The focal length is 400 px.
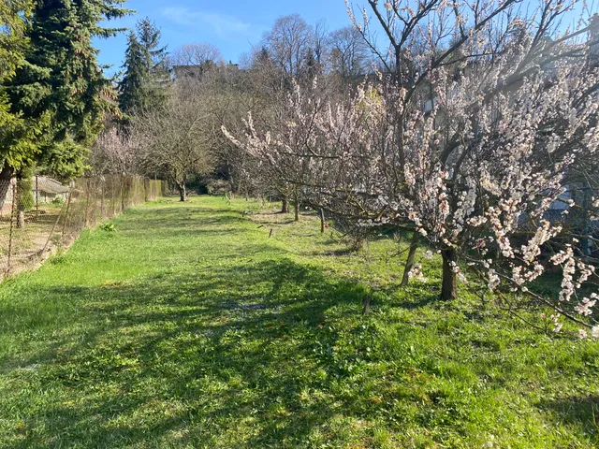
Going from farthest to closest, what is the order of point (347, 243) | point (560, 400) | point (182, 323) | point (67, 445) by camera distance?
1. point (347, 243)
2. point (182, 323)
3. point (560, 400)
4. point (67, 445)

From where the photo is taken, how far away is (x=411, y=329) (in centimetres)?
500

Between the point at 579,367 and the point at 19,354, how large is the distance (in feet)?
19.2

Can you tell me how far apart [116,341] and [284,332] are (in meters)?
1.96

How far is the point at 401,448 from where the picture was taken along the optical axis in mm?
2787

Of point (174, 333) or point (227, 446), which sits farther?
point (174, 333)

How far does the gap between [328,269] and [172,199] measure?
85.7ft

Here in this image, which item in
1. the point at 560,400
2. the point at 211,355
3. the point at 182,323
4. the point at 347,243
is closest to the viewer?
the point at 560,400

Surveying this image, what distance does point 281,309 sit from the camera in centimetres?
584

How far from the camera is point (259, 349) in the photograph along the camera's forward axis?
4441 mm

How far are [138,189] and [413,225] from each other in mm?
22898

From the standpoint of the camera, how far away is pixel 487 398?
3.46m

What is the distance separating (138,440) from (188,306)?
10.3 feet

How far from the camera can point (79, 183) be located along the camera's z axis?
1212cm

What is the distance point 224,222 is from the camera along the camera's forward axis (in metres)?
16.5

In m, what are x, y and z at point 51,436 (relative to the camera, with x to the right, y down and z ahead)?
(-1.77, 1.51, 2.85)

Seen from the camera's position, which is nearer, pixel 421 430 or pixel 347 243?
pixel 421 430

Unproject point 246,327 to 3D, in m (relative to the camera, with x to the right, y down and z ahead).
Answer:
(-0.67, 1.32, 5.08)

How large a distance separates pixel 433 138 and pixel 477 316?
256 cm

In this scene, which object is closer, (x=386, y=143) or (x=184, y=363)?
(x=184, y=363)

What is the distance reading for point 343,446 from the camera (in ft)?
9.20

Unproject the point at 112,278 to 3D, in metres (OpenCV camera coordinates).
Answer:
(-3.48, 1.00, 7.44)

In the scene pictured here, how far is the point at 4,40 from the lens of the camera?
376 inches
